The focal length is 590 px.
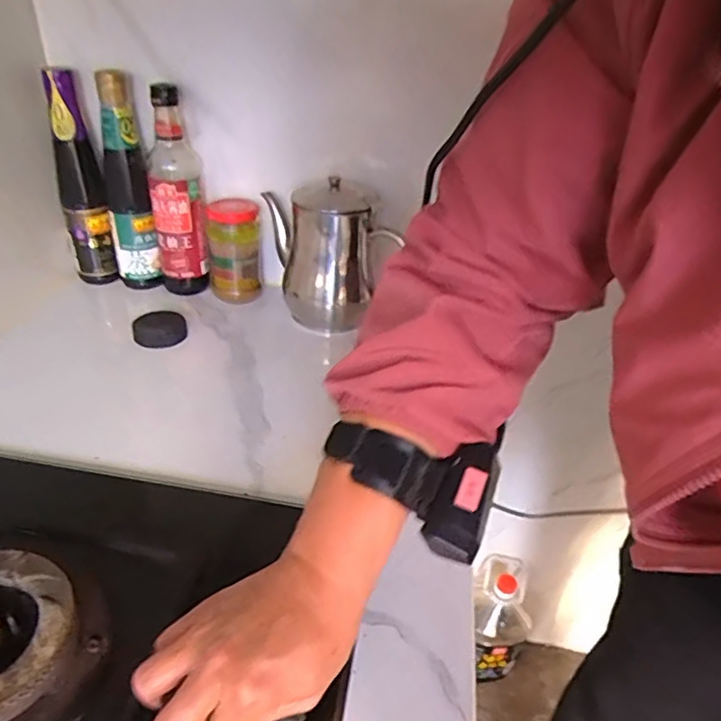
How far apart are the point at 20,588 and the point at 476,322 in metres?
0.35

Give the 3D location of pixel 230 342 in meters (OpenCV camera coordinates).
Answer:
(-0.163, -0.022, 0.724)

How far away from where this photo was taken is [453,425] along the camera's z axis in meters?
0.36

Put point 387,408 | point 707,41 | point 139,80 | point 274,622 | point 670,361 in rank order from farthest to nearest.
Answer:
point 139,80 > point 387,408 > point 274,622 > point 670,361 > point 707,41

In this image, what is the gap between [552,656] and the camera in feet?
3.96

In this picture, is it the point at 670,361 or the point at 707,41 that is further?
the point at 670,361

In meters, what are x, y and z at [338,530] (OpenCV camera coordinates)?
(-0.013, 0.100, 0.337)

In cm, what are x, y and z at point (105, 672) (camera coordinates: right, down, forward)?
(-16.7, 20.4, 35.7)

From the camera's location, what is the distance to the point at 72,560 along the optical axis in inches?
16.33

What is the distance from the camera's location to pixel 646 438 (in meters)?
0.26

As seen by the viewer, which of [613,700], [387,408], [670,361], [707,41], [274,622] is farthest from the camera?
[613,700]

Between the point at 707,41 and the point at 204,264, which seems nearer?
the point at 707,41

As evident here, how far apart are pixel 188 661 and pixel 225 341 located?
0.47 m

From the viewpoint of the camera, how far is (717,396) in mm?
227

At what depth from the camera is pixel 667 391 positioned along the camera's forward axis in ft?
0.82

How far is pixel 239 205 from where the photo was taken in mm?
775

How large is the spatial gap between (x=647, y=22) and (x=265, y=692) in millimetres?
323

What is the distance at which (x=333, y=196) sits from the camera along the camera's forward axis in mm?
707

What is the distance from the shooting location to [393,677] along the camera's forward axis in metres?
0.38

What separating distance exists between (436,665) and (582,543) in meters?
0.75

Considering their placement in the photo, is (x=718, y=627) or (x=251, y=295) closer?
(x=718, y=627)

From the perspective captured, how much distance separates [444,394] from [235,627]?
0.584 feet

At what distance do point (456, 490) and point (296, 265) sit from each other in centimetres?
45.3
